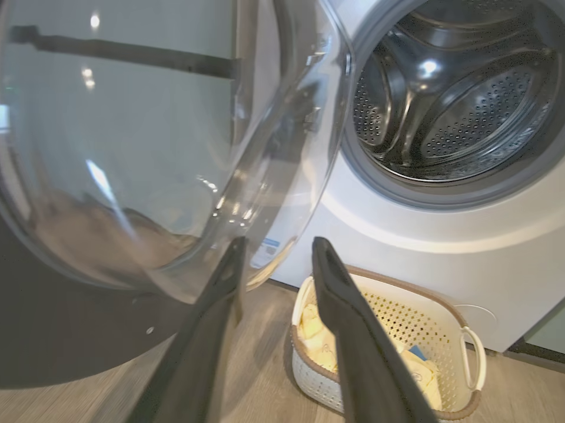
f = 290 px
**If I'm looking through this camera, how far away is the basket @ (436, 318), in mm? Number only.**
547

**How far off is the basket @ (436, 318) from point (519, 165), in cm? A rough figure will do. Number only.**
31

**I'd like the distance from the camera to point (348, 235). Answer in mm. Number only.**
551

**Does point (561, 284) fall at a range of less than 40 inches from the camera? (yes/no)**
yes

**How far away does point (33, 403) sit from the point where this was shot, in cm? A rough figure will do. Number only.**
48

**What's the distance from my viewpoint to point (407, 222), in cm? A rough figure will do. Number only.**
51

